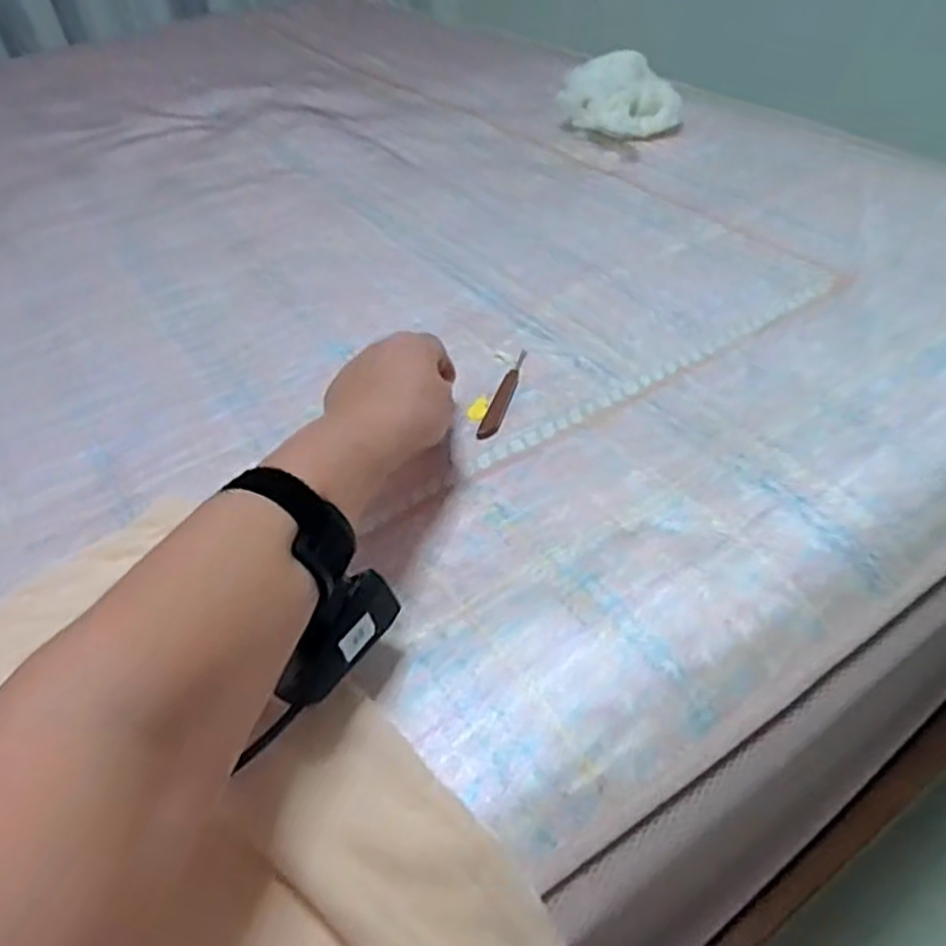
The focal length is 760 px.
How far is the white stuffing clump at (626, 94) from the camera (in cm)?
92.6
